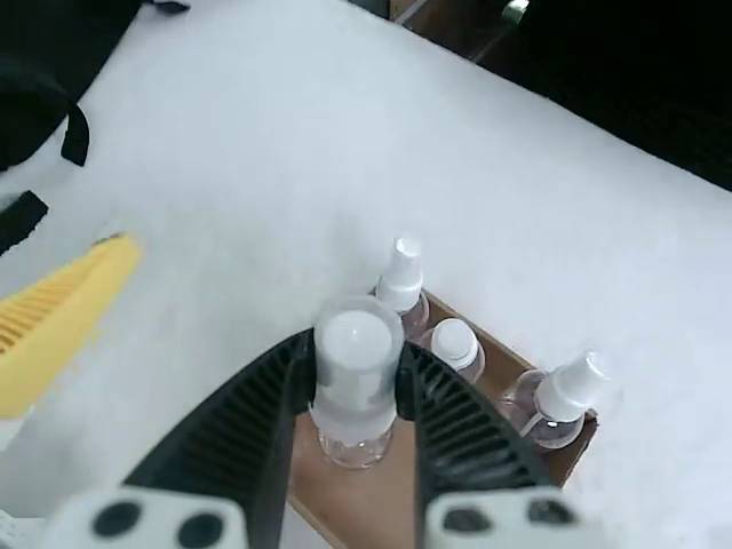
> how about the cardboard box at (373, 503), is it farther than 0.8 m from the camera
no
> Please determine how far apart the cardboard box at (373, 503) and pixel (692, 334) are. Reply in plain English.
My estimate is 0.261 m.
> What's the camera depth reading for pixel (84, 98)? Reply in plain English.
Its depth is about 0.485 m.
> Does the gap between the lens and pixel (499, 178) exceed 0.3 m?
yes
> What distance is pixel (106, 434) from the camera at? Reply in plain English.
Roughly 0.350 m from the viewpoint.
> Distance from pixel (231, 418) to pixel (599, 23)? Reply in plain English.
Looks like 0.595 m.
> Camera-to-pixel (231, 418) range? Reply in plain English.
I'd estimate 0.099 m.
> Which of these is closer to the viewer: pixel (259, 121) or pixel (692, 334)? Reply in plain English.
It's pixel (692, 334).
